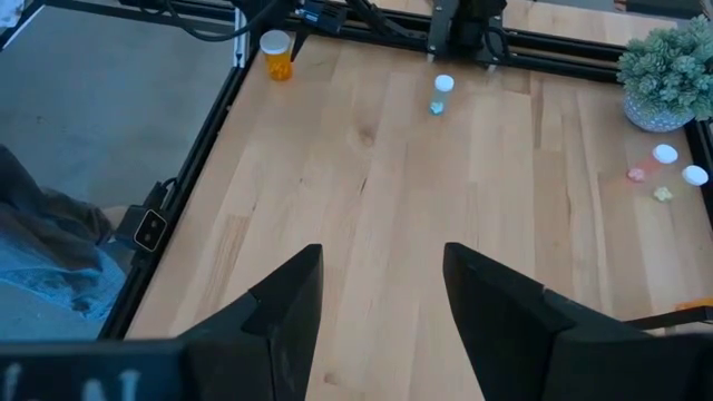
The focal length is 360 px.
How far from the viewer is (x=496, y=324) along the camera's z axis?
0.264 ft

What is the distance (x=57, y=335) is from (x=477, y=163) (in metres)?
1.406

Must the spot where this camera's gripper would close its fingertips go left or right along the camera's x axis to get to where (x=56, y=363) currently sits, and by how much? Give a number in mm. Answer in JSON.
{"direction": "left", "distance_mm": 40}

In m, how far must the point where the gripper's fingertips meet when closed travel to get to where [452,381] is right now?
0.357

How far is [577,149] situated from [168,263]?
604 mm

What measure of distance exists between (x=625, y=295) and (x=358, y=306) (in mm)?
335

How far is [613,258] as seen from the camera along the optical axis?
18.42 inches

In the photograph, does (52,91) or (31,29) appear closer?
(52,91)

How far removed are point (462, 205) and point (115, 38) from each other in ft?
6.650

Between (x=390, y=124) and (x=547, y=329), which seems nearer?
(x=547, y=329)

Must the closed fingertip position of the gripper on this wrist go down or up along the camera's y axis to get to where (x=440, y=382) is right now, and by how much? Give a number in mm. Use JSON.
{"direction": "down", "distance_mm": 184}

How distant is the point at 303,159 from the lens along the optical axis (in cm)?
53.0

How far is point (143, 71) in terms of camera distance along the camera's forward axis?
66.18 inches

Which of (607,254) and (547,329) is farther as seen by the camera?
(607,254)

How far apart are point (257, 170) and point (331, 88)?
18.9 centimetres

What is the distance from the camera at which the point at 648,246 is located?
0.476 metres

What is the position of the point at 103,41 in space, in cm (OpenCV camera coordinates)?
(-125.3, -78.8, 176.7)

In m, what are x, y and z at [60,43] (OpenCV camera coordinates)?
(-1.452, -0.771, 1.754)

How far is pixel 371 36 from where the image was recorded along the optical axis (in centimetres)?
63.5

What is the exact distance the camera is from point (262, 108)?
0.573 metres

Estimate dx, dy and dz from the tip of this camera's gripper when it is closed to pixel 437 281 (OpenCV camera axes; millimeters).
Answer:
(91, 82, 342)

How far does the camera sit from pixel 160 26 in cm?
182.4

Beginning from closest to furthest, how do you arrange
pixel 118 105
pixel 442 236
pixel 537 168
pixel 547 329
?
1. pixel 547 329
2. pixel 442 236
3. pixel 537 168
4. pixel 118 105

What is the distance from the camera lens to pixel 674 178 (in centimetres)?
52.4

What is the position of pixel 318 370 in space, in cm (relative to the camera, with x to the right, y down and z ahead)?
(-4.2, 19.0, 40.3)

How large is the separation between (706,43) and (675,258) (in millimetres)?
280

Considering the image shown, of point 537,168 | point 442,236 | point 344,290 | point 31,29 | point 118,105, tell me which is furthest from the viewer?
point 31,29
